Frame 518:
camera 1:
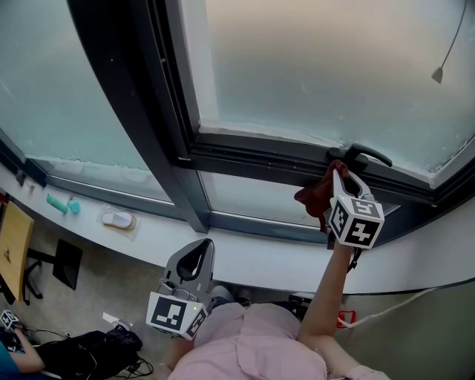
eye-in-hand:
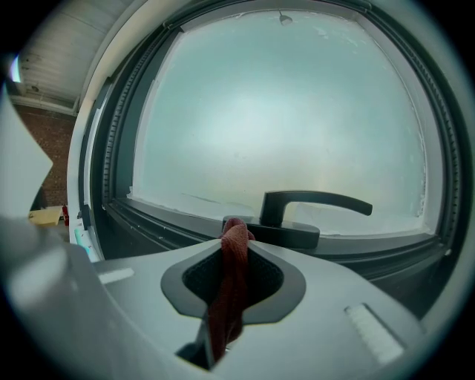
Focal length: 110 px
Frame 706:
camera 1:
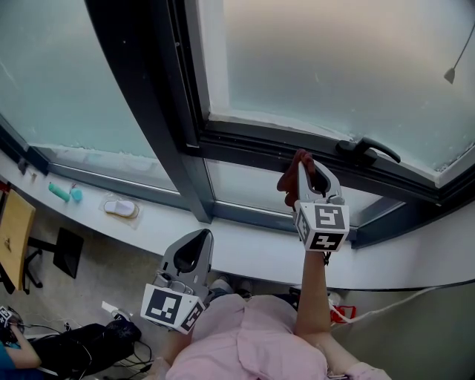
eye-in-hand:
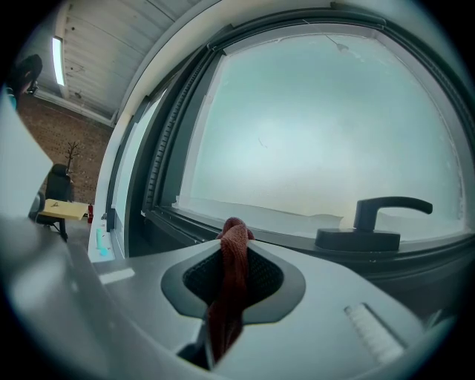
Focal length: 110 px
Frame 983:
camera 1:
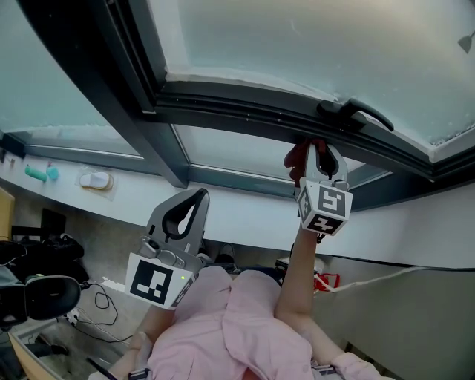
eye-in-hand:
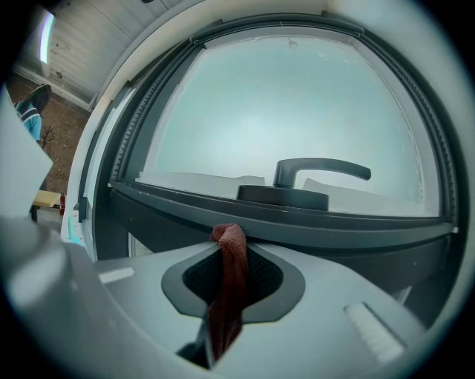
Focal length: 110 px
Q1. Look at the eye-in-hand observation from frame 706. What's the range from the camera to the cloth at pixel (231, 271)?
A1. 0.082 m

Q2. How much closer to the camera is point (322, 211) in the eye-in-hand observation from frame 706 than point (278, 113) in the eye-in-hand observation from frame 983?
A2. 0.052 m

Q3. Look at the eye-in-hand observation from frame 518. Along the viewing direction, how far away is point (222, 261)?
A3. 0.085 m

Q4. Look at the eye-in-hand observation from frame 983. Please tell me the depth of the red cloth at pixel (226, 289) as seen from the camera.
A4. 0.081 m

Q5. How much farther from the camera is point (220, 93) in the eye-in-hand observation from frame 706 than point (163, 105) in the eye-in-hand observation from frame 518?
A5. 0.086 m

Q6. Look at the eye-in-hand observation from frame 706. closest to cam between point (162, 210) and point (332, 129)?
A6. point (332, 129)

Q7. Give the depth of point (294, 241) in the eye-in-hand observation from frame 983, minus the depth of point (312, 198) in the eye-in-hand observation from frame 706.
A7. -0.067 m

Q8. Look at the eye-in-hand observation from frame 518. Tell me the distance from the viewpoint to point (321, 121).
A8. 0.128 m

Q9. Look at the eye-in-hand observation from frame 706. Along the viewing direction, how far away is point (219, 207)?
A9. 0.225 m

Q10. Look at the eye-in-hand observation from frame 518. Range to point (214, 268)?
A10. 0.075 m

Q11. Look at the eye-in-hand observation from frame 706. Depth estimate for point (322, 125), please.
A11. 0.154 m

